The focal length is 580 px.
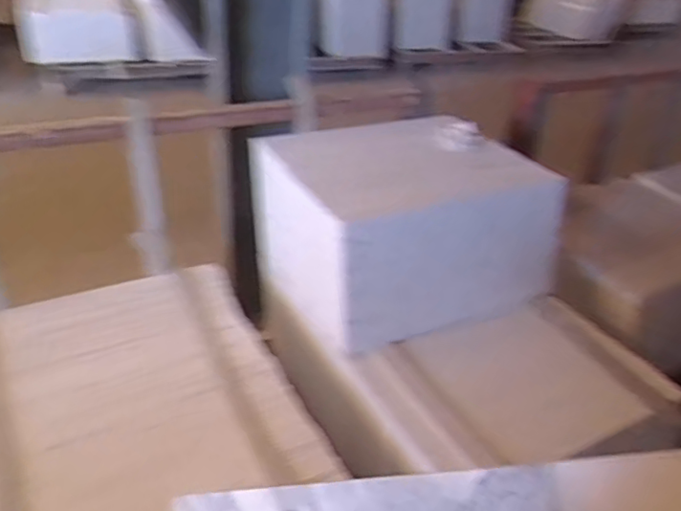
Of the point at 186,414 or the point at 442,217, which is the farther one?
the point at 442,217

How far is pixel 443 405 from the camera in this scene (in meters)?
1.15

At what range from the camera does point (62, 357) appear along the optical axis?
45.23 inches

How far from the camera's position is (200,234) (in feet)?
8.67

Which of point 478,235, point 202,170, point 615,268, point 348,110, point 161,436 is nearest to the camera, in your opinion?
point 161,436

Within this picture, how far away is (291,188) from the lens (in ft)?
4.33

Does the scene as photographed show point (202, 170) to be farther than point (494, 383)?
Yes

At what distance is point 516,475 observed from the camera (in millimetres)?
490

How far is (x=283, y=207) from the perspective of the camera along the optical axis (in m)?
1.38

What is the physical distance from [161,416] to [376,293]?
49.3 cm

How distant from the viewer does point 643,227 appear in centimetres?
180.0

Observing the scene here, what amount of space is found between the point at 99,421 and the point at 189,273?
44.6cm

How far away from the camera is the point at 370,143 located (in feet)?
4.67

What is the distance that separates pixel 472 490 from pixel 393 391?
0.68m

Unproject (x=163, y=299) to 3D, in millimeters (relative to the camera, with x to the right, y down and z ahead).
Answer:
(-392, 96, 1292)

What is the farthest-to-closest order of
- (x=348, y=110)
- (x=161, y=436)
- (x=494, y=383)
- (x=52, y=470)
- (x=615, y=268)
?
(x=615, y=268) > (x=348, y=110) > (x=494, y=383) > (x=161, y=436) > (x=52, y=470)

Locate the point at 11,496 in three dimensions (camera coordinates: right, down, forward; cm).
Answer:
(-51.1, 37.4, 90.9)

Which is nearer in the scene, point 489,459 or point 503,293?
point 489,459

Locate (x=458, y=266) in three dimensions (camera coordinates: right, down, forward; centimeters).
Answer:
(27.9, 2.6, 138.1)

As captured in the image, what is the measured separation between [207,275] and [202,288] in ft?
0.20

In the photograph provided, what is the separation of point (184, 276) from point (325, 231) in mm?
397

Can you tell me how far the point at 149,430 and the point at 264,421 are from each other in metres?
0.21

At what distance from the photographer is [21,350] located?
1.14 metres
